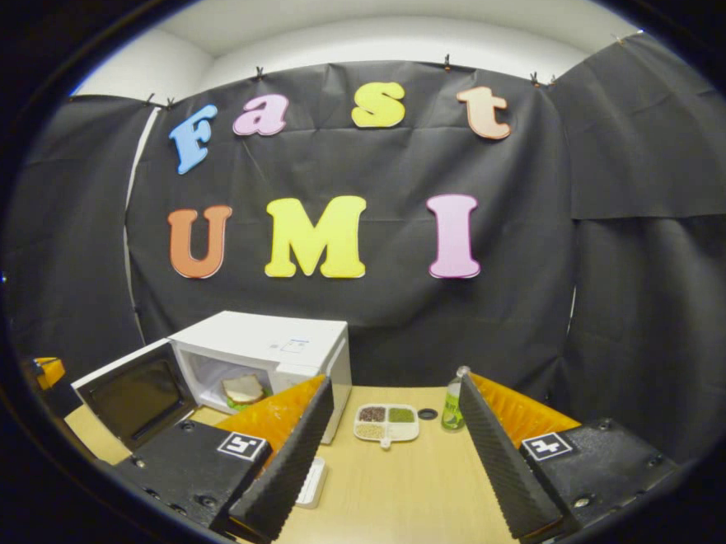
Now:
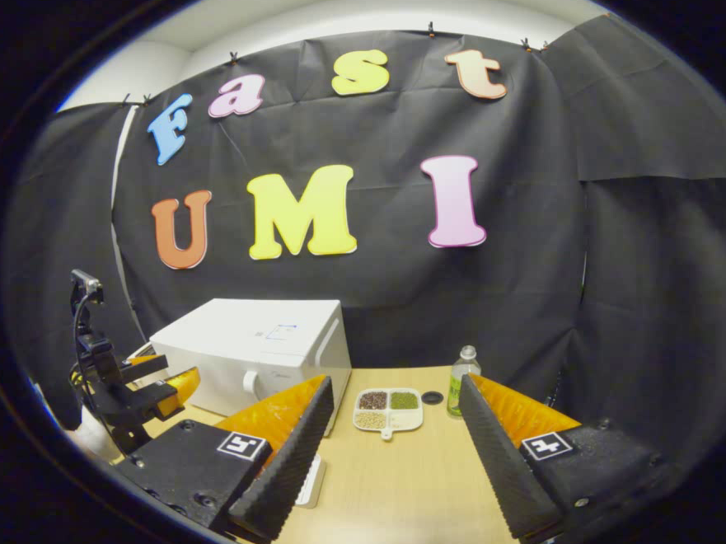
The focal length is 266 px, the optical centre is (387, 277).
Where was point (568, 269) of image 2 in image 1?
[557, 300]
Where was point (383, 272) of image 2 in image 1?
[387, 297]
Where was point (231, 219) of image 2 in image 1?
[249, 236]
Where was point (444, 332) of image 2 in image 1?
[440, 355]
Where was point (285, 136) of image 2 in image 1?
[305, 162]
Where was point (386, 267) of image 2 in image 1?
[391, 293]
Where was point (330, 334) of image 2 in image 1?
[338, 351]
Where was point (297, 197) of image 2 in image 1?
[313, 222]
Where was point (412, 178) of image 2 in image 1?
[418, 213]
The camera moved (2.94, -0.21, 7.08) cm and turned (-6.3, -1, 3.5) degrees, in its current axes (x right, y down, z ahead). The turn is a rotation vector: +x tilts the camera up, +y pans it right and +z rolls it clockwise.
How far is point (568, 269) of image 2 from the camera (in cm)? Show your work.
Match in image 1: (557, 300)
Lens distortion: too large to triangulate
Depth by eye ≈ 70.3 cm
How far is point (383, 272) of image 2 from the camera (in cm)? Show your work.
Match in image 1: (387, 297)
Lens distortion: small
Without the rotation = (387, 297) rotated by (6.3, 1, -3.5) degrees = (392, 268)
Shift in x = 392 - 383 = 9 px, too small to triangulate
Depth by eye ≈ 79.5 cm
